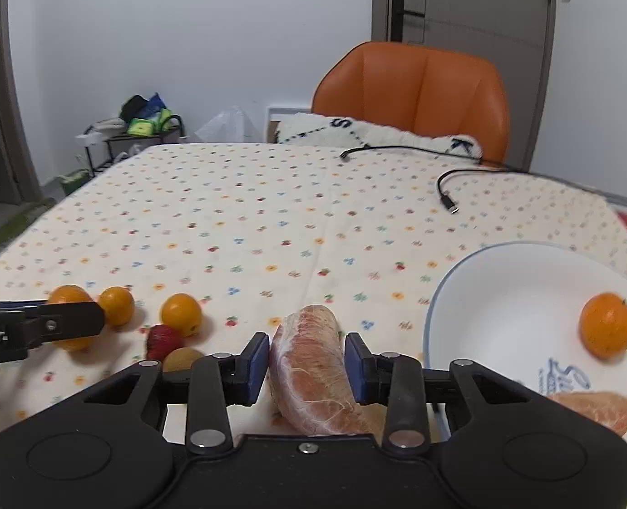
[INFO] closest to lens, the spot at pixel (433, 140) or the spot at pixel (507, 374): The spot at pixel (507, 374).
[INFO] the spot at pixel (289, 300) observed depth: 21.3 centimetres.
[INFO] the spot at pixel (292, 108) depth value: 157.6 centimetres.
[INFO] lens-to-spot at pixel (208, 128) distance: 145.8 centimetres.
[INFO] the spot at pixel (514, 152) or the spot at pixel (491, 263) farther away: The spot at pixel (514, 152).
[INFO] d(the spot at pixel (491, 263), the spot at pixel (208, 128)): 152.6 centimetres.
